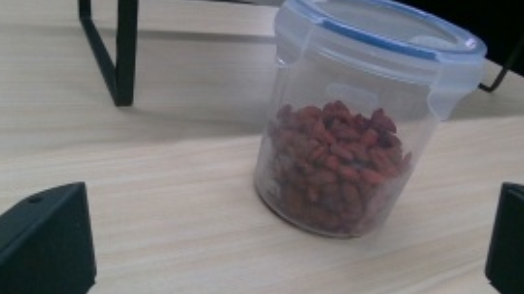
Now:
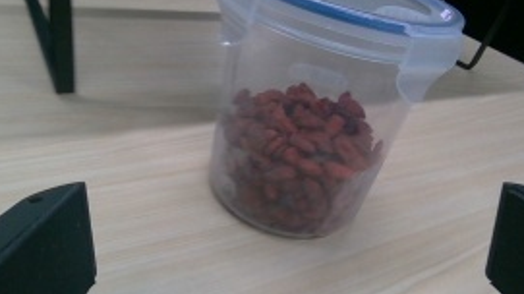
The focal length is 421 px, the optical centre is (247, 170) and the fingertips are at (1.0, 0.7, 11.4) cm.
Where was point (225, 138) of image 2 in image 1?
[272, 146]
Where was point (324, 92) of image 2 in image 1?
[357, 110]
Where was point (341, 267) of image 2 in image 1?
[374, 264]
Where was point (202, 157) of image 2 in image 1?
[248, 164]
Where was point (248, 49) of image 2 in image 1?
[295, 70]
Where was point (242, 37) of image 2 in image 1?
[295, 60]
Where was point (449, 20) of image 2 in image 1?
[473, 48]
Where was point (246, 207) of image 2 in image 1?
[289, 208]
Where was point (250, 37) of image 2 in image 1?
[301, 60]
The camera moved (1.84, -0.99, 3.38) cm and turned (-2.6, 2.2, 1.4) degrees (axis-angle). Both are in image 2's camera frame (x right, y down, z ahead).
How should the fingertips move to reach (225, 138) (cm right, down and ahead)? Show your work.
In image 1: (272, 146)
Lens distortion: small
Without the rotation = (272, 146) rotated by (2.6, -2.2, -1.4) degrees = (255, 126)
Parallax in x = 255 - 225 = 30 px
Pixels from centre = 255 - 247 = 8 px
Depth = (focal length · move right - pixels from centre · move ahead) / parallax = (421 · 1.84 - 8 · 3.38) / 30 = (774.64 - 27.04) / 30 = 747.6 / 30 = 24.9 cm
Right of the camera = (x - centre x) · depth / focal length = (225 - 247) · 24.9 / 421 = -1.3 cm
Down from the camera = (y - centre y) · depth / focal length = (138 - 170) · 24.9 / 421 = -1.9 cm
From the fingertips = (right, down, depth) - fingertips = (-1.3, -1.9, 24.9) - (1.0, 0.7, 11.4) = (-2.3, -2.6, 13.5) cm
Between the fingers? no
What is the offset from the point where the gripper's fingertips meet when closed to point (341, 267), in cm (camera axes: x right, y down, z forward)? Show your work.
In image 1: (374, 264)
Lens distortion: small
Without the rotation = (374, 264) rotated by (2.6, -2.2, -1.4) degrees = (357, 240)
Parallax in y = 240 - 267 = -27 px
Pixels from centre = 240 - 170 = 70 px
Depth = (focal length · move down - pixels from centre · move ahead) / parallax = (421 · (-0.99) - 70 · 3.38) / (-27) = (-416.79 - 236.6) / (-27) = -653.39 / (-27) = 24.2 cm
Right of the camera = (x - centre x) · depth / focal length = (341 - 247) · 24.2 / 421 = 5.4 cm
Down from the camera = (y - centre y) · depth / focal length = (267 - 170) · 24.2 / 421 = 5.6 cm
From the fingertips = (right, down, depth) - fingertips = (5.4, 5.6, 24.2) - (1.0, 0.7, 11.4) = (4.4, 4.9, 12.8) cm
Between the fingers? no
